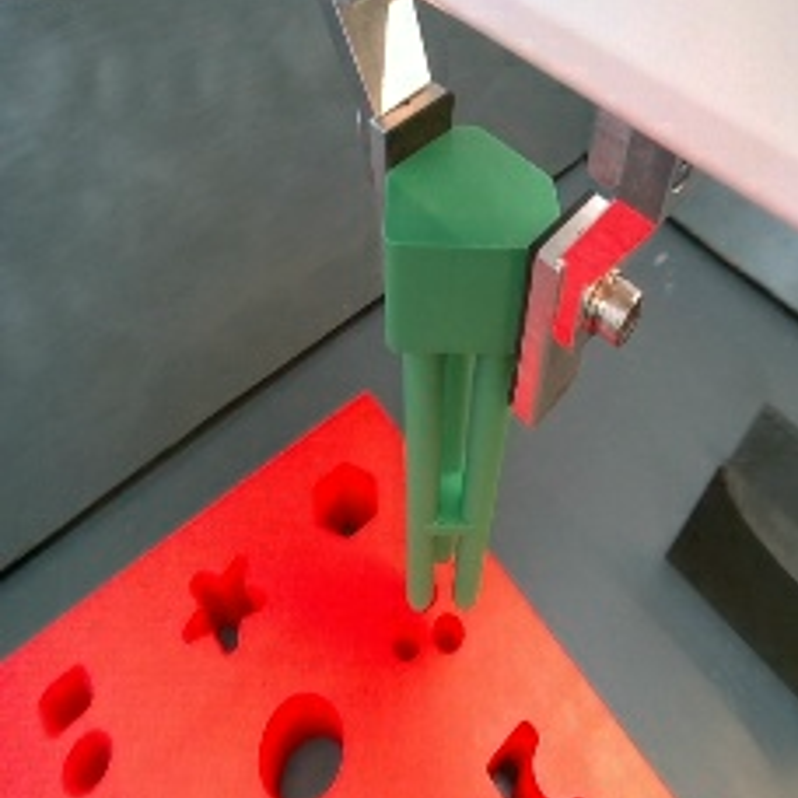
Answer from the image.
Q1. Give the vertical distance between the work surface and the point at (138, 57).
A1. 13.2 centimeters

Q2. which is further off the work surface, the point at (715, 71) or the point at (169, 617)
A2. The point at (715, 71)

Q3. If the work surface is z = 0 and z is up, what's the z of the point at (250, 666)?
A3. 4.9 centimeters

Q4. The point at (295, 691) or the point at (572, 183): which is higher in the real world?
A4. The point at (295, 691)

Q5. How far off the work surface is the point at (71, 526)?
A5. 0.0 centimeters

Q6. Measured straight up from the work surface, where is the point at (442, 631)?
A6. 3.7 centimeters

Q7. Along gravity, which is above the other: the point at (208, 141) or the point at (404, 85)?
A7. The point at (404, 85)

